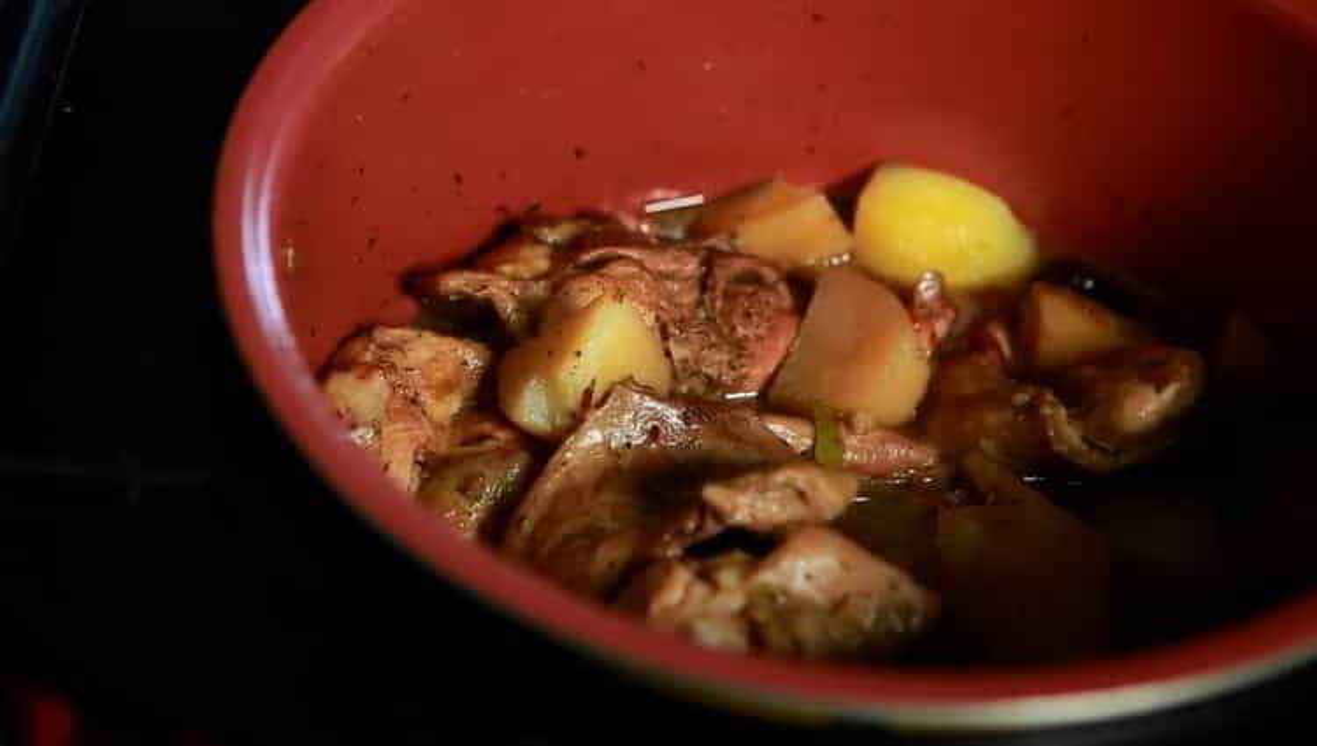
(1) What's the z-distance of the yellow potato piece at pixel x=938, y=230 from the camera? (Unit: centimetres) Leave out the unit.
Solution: 61.3
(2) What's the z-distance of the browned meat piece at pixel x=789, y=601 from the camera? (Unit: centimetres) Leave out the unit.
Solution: 47.1
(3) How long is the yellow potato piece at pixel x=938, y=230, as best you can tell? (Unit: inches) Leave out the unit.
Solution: 1.9
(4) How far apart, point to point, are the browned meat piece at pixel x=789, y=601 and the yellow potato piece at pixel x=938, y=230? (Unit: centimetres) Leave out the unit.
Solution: 17.1
